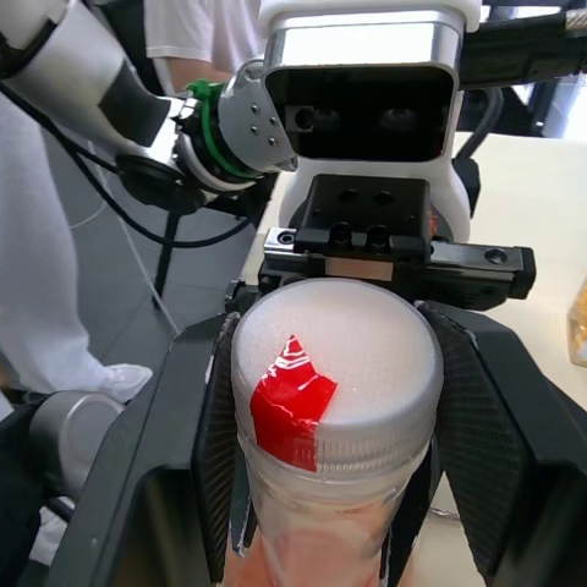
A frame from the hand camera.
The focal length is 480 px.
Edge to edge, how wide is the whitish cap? 34 mm
